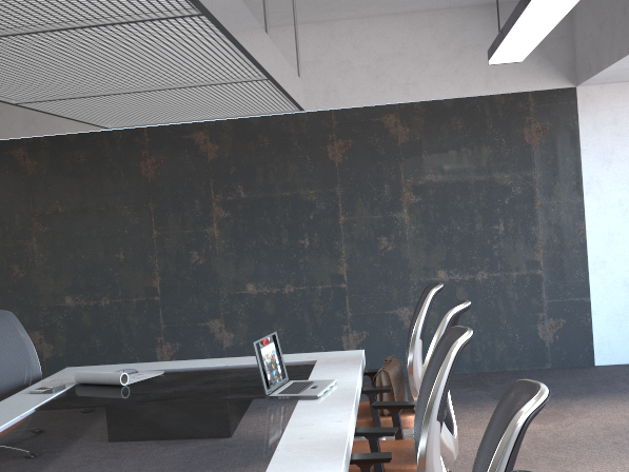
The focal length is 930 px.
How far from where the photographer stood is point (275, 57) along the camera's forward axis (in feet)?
15.6

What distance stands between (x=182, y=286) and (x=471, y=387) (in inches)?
113

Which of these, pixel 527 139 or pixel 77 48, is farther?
pixel 527 139

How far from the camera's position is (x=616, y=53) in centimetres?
702

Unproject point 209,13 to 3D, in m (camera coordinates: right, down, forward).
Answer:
(-0.34, -0.71, 2.99)

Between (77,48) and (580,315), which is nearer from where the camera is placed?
(77,48)

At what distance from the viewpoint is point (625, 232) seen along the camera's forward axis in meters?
8.57

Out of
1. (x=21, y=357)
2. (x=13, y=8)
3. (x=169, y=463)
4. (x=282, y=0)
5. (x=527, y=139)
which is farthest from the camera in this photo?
(x=527, y=139)

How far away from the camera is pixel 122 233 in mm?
8944

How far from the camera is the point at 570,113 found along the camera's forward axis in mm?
8563

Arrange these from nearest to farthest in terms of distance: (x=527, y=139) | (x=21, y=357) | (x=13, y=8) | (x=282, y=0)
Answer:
1. (x=13, y=8)
2. (x=21, y=357)
3. (x=282, y=0)
4. (x=527, y=139)

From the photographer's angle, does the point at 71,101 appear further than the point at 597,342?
No

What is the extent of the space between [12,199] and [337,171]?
126 inches

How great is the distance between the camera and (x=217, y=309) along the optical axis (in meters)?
8.89

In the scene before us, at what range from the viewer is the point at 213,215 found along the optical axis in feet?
29.1

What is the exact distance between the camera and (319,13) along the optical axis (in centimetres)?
829

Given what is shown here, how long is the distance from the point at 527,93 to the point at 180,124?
3.23 m

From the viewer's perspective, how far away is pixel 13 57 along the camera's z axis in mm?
3564

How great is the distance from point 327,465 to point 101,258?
6.12 meters

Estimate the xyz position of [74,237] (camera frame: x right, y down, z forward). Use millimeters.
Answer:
(-2333, 15, 8983)

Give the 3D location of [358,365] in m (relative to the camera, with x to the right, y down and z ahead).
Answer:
(0.25, 0.72, 5.21)

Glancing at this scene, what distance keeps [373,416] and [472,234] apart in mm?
3896

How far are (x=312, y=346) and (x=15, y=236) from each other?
309 cm
